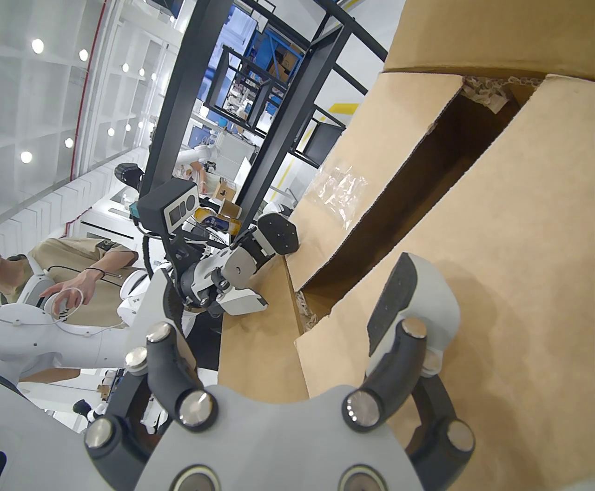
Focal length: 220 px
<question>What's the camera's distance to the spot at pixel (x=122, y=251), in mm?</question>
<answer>~813 mm</answer>
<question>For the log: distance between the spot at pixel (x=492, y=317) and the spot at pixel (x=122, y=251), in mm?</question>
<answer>~1010 mm</answer>
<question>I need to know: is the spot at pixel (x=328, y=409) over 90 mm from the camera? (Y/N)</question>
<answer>N</answer>
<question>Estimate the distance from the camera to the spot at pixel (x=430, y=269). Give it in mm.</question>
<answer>~87 mm</answer>
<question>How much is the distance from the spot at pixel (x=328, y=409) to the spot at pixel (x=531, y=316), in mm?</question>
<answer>~88 mm</answer>
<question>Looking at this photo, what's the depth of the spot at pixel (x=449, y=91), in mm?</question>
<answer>~145 mm</answer>
